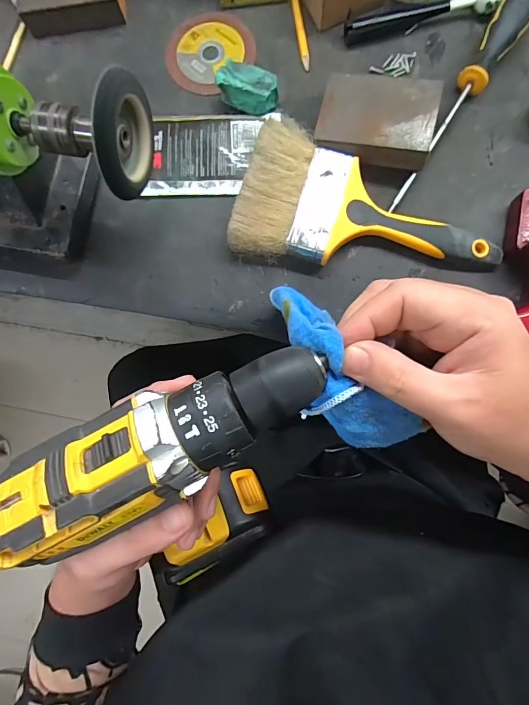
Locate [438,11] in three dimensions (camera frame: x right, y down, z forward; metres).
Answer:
(0.169, -0.333, 0.368)

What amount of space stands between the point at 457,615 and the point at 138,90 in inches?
16.53

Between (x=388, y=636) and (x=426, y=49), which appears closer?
(x=388, y=636)

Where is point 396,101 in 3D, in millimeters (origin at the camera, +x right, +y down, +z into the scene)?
(116, -221, 331)

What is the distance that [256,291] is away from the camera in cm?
34.8

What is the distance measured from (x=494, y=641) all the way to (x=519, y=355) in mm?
173

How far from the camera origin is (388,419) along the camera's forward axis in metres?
0.219

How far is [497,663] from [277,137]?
0.401m

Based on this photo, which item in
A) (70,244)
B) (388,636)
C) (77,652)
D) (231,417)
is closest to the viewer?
(231,417)

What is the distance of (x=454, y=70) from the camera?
1.196ft

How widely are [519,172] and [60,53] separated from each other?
1.543ft

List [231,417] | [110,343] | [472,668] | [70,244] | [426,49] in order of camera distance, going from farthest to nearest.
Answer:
[110,343], [426,49], [70,244], [472,668], [231,417]

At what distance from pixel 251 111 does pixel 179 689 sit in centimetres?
45.4

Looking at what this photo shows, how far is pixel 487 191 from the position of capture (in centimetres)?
34.8

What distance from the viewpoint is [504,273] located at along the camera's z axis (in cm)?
33.5

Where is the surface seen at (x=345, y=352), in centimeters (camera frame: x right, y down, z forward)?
(4.4, 0.0, 20.4)

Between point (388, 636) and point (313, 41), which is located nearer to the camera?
point (388, 636)

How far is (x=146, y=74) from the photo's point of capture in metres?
0.381

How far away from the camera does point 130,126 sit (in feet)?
0.915

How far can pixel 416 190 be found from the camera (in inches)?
13.93

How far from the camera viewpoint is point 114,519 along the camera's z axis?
0.633 feet

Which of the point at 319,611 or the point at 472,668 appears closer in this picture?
the point at 472,668

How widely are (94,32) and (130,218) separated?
209 millimetres
